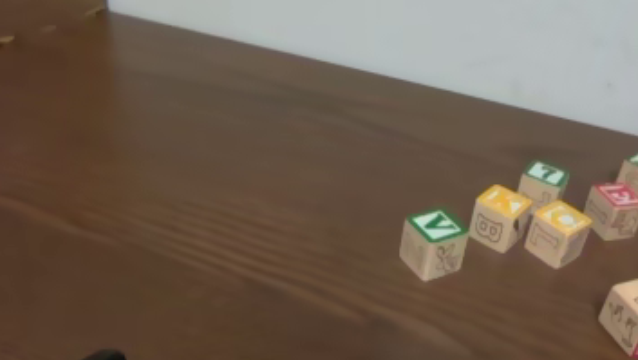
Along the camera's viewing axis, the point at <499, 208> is 37.7cm out.
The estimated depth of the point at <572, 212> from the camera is 37.7cm.
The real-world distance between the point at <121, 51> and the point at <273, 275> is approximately 37.9cm.
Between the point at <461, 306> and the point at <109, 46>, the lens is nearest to the point at <461, 306>.
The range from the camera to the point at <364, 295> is 34.7cm.
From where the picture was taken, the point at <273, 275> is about 36.0cm away.
